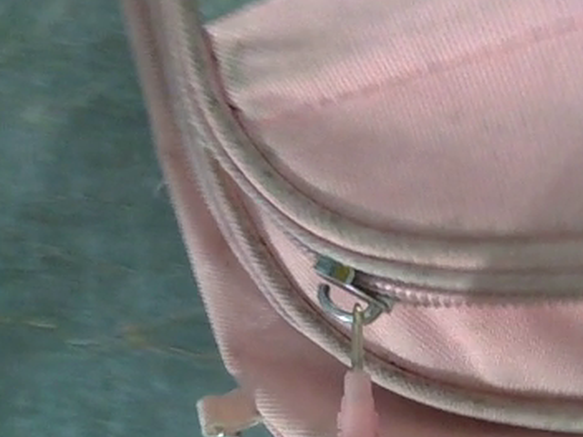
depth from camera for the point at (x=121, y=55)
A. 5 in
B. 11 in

B.

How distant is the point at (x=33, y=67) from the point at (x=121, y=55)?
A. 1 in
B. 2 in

B.

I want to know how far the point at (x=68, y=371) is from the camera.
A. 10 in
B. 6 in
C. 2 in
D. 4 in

A.

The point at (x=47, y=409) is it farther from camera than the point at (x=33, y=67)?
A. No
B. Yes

A.

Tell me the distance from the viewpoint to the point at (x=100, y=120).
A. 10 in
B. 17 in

A.

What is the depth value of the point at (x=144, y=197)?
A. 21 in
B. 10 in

B.

